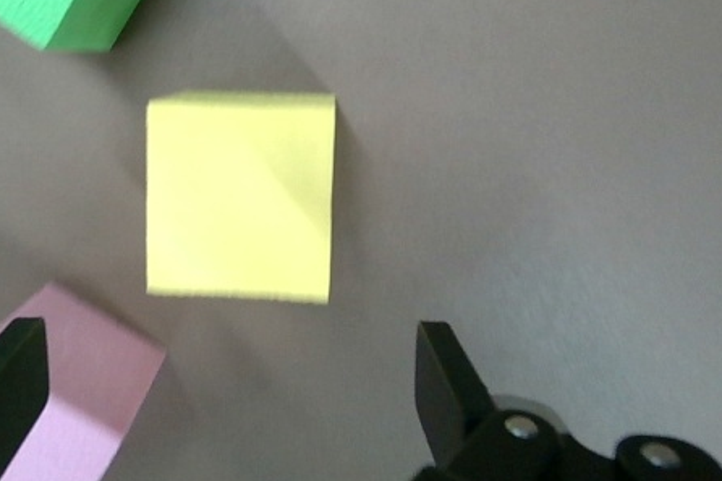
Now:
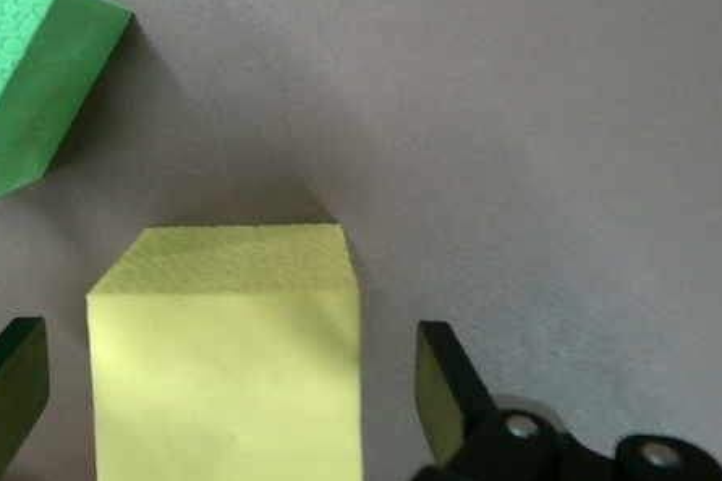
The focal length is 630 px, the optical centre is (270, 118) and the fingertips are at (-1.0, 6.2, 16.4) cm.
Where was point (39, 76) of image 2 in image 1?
out of view
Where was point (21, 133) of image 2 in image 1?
[104, 0]
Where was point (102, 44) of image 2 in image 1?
out of view
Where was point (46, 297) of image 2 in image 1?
[111, 140]
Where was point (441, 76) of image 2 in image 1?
out of view
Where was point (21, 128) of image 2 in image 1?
out of view
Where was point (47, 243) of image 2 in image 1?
[112, 100]
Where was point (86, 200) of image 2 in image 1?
[141, 70]
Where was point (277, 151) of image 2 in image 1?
[288, 37]
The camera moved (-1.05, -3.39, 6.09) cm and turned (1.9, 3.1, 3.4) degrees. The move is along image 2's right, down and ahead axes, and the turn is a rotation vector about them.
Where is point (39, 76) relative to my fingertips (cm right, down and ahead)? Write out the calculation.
Match in image 1: out of view, so can't triangulate
Depth ≈ 14.7 cm
Right of the camera = (x - centre x) × depth / focal length = (39 - 270) × 14.7 / 630 = -5.4 cm
Down from the camera = (y - centre y) × depth / focal length = (76 - 118) × 14.7 / 630 = -1.0 cm
Offset = (right, down, depth) - fingertips = (-5.4, -1.0, 14.7) - (-1.0, 6.2, 16.4) = (-4.4, -7.2, -1.7) cm
Between the fingers? no
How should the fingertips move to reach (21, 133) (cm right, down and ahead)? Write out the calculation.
Match in image 1: (104, 0)
Lens distortion: small
Corrected for the turn = (104, 0) rotated by (-1.9, -3.1, -3.4) degrees = (62, 31)
Parallax in y = 31 - 133 = -102 px
Pixels from centre = 31 - 118 = -87 px
Depth = (focal length × move down - pixels from centre × move ahead) / parallax = (630 × (-3.39) - (-87) × 6.09) / (-102) = (-2135.7 - (-529.83)) / (-102) = -1605.87 / (-102) = 15.7 cm
Right of the camera = (x - centre x) × depth / focal length = (21 - 270) × 15.7 / 630 = -6.2 cm
Down from the camera = (y - centre y) × depth / focal length = (133 - 118) × 15.7 / 630 = 0.4 cm
Offset = (right, down, depth) - fingertips = (-6.2, 0.4, 15.7) - (-1.0, 6.2, 16.4) = (-5.2, -5.8, -0.7) cm
Between the fingers? no
